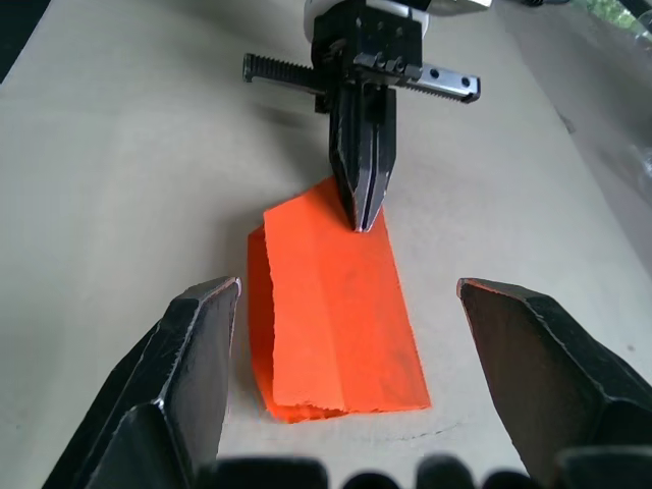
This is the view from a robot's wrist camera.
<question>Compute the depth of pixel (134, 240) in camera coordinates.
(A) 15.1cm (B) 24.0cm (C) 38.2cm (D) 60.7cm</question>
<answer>(A)</answer>
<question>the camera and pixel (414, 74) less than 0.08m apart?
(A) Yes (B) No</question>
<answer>(B)</answer>
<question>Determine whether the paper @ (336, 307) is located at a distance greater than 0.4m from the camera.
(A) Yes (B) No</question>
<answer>(B)</answer>
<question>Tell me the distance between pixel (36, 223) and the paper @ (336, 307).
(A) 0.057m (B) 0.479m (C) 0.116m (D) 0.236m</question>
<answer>(C)</answer>
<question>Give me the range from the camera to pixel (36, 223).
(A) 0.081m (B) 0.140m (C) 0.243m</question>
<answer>(B)</answer>
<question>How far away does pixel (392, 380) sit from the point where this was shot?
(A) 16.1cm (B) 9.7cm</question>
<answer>(A)</answer>
